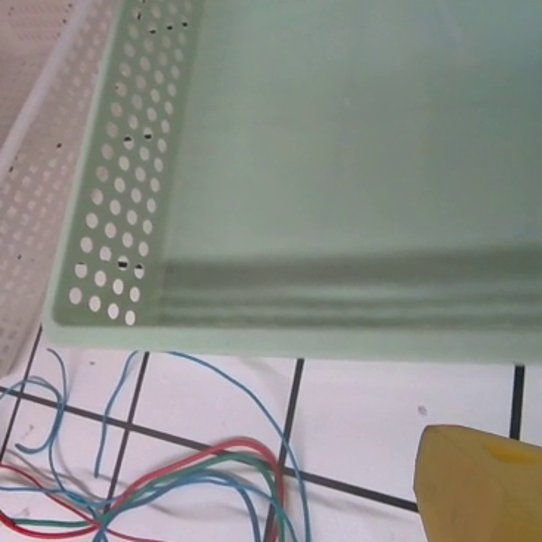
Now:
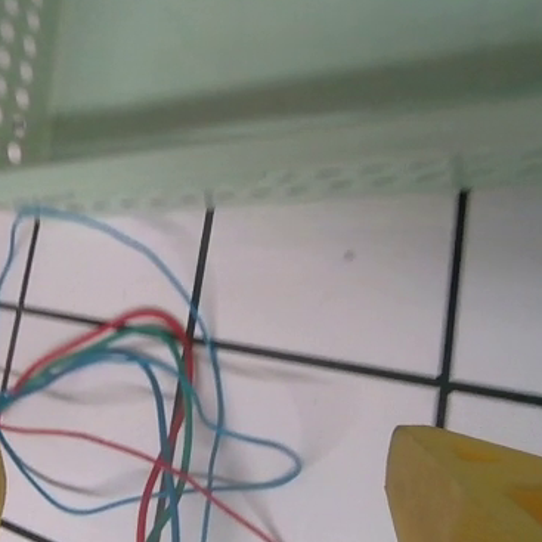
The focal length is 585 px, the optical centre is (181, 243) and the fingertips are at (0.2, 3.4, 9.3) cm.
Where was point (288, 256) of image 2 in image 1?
[369, 405]
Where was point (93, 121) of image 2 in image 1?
[200, 270]
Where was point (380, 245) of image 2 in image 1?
[448, 404]
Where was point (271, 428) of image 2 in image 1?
out of view
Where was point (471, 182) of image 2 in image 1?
[525, 361]
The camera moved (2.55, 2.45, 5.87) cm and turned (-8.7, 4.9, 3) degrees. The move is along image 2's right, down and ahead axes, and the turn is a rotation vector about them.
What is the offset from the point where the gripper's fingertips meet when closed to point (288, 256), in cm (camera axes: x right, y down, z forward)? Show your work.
Same point in image 1: (369, 405)
Lens distortion: small
With the camera's turn undone = (369, 405) rotated by (8.7, -4.9, -3) degrees = (316, 302)
Parallax in y = 302 - 256 = 46 px
Pixels from centre = 302 - 243 = 59 px
Depth = (focal length * move down - pixels from centre * move ahead) / parallax = (585 * 2.45 - 59 * 5.87) / 46 = (1433.25 - 346.33) / 46 = 1086.92 / 46 = 23.6 cm
Right of the camera = (x - centre x) * depth / focal length = (288 - 181) * 23.6 / 585 = 4.3 cm
Down from the camera = (y - centre y) * depth / focal length = (256 - 243) * 23.6 / 585 = 0.5 cm
From the fingertips = (right, down, depth) - fingertips = (4.3, 0.5, 23.6) - (0.2, 3.4, 9.3) = (4.1, -2.9, 14.3) cm
Between the fingers? no
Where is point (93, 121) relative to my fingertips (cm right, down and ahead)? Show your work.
Same point in image 1: (200, 270)
Lens distortion: small
With the camera's turn undone = (200, 270) rotated by (8.7, -4.9, -3) degrees = (149, 181)
Parallax in y = 181 - 121 = 60 px
Pixels from centre = 181 - 243 = -62 px
Depth = (focal length * move down - pixels from centre * move ahead) / parallax = (585 * 2.45 - (-62) * 5.87) / 60 = (1433.25 - (-363.94)) / 60 = 1797.19 / 60 = 30.0 cm
Right of the camera = (x - centre x) * depth / focal length = (93 - 181) * 30.0 / 585 = -4.5 cm
Down from the camera = (y - centre y) * depth / focal length = (121 - 243) * 30.0 / 585 = -6.3 cm
From the fingertips = (right, down, depth) - fingertips = (-4.5, -6.3, 30.0) - (0.2, 3.4, 9.3) = (-4.7, -9.7, 20.7) cm
Between the fingers? no
